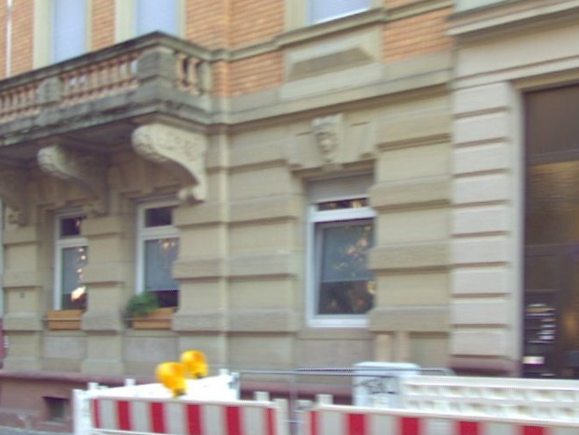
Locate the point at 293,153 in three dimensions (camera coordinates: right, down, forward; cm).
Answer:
(4, -75, 1105)

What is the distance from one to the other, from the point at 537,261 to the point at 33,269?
7864 mm

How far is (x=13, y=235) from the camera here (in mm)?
13979

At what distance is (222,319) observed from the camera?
11293 mm

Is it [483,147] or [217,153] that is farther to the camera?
[217,153]

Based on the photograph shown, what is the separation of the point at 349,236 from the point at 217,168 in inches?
77.4

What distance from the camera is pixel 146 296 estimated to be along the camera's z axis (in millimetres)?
12169

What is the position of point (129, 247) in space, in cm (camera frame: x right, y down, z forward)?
(-234, 42, 1276)

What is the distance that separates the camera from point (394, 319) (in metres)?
9.99

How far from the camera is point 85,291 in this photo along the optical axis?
42.2ft

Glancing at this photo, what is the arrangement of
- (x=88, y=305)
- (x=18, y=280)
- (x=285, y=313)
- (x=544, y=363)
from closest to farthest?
1. (x=544, y=363)
2. (x=285, y=313)
3. (x=18, y=280)
4. (x=88, y=305)

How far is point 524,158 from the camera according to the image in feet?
31.7

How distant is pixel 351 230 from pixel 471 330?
2.20 m

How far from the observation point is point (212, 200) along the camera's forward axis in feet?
38.3

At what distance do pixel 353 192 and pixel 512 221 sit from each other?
2.14m

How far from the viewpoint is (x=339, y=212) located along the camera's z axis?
11089mm

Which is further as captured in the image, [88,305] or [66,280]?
[88,305]

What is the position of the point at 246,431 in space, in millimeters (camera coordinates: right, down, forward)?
(-317, 1537, 6377)

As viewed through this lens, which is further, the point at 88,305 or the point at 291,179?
the point at 88,305

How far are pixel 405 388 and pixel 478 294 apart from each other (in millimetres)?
2182

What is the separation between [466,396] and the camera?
7.48 metres

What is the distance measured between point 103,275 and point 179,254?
1168 millimetres

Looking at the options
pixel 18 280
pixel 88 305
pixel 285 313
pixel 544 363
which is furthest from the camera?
pixel 88 305
